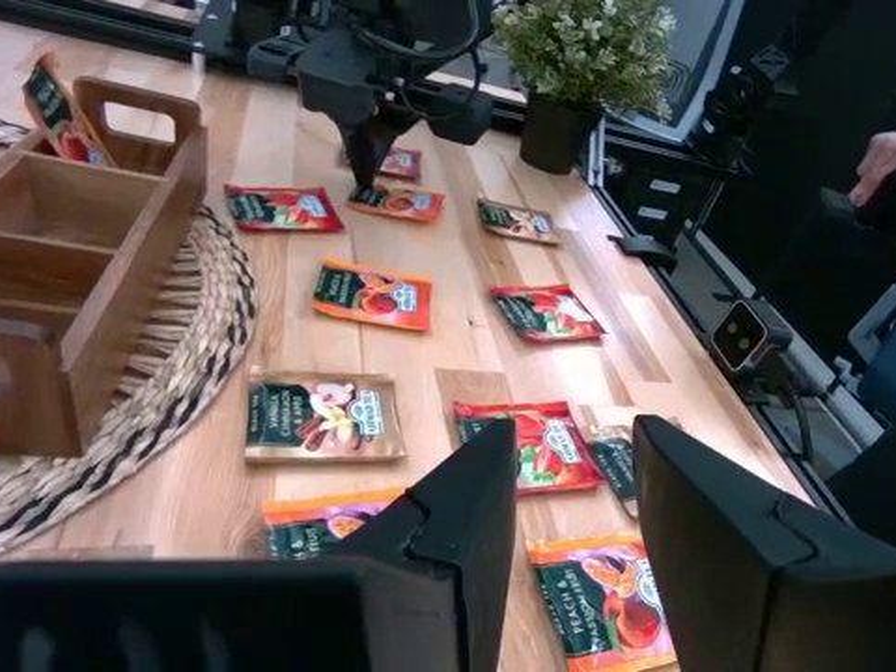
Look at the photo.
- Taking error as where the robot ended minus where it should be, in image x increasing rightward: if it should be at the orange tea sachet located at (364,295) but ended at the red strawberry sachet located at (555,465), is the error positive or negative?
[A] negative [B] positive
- [B] positive
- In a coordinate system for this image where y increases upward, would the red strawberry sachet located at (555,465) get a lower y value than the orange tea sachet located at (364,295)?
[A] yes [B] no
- [A] yes
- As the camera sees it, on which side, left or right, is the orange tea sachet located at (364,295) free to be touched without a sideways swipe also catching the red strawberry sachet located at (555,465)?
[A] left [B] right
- [A] left
